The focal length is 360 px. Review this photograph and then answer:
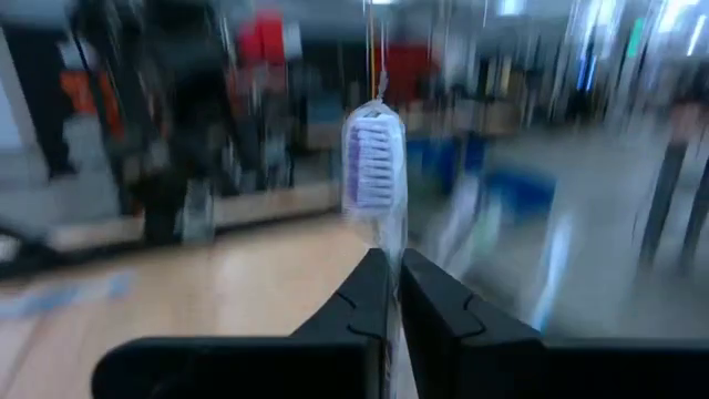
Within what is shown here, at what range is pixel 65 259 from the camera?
542mm

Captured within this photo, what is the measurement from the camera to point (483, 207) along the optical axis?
10.124 feet

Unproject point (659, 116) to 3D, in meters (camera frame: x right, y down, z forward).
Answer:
(3.578, -0.996, 4.185)

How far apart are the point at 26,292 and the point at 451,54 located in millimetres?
4443

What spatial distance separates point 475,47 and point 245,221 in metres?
4.35

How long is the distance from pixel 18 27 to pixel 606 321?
4.52 meters

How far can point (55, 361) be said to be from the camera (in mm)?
373

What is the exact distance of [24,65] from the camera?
2.95 m

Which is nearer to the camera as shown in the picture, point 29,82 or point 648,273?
point 648,273

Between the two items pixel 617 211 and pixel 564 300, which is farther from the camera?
pixel 617 211

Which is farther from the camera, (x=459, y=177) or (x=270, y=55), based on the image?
(x=459, y=177)

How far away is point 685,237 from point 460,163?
1.62 metres

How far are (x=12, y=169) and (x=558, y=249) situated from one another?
4.69m

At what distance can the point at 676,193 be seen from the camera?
2115 mm

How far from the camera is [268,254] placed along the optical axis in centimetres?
59.3

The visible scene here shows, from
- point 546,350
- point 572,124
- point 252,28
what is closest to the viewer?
point 546,350

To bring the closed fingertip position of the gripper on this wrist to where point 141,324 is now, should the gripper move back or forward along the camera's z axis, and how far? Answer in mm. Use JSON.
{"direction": "forward", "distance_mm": 317}

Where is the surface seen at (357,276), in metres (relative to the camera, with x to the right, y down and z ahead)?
(0.000, 0.018, 0.084)

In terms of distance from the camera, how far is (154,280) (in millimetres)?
521

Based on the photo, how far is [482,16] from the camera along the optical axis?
13.617 feet

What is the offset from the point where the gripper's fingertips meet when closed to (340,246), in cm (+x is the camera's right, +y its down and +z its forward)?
(-3.7, 5.8, 50.4)

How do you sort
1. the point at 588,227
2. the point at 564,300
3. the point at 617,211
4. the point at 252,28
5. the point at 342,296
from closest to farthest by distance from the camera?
the point at 342,296 < the point at 564,300 < the point at 252,28 < the point at 588,227 < the point at 617,211

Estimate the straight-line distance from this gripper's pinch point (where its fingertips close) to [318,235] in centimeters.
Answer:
55.8

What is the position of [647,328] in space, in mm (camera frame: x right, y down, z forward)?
(1356, 592, 1652)

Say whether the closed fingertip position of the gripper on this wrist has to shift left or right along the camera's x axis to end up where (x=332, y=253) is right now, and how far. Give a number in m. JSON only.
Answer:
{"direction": "left", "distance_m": 0.049}

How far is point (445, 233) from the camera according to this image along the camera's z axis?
2725 millimetres

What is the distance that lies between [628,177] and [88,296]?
4.70 metres
